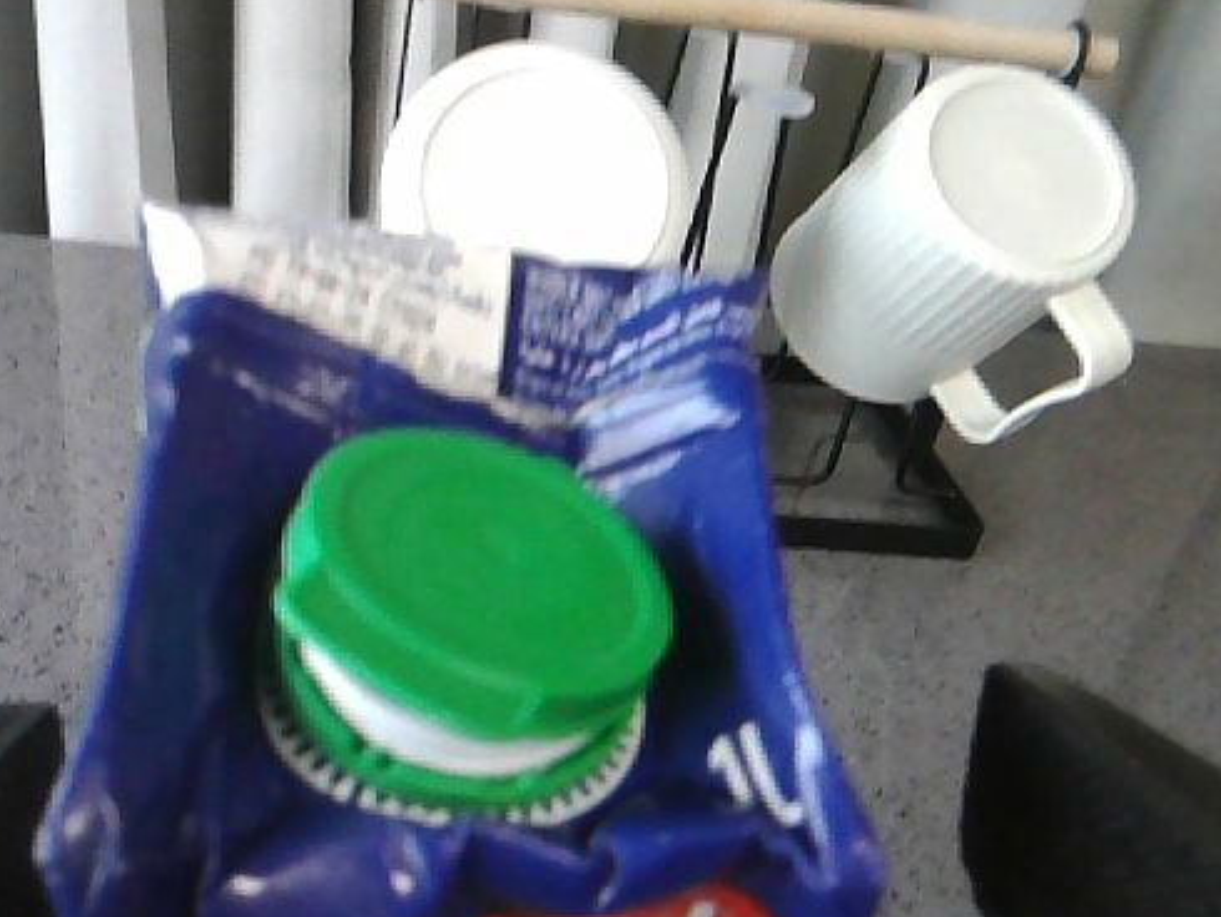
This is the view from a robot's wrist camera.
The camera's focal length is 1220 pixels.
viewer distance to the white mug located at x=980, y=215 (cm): 35.8
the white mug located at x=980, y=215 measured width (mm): 112
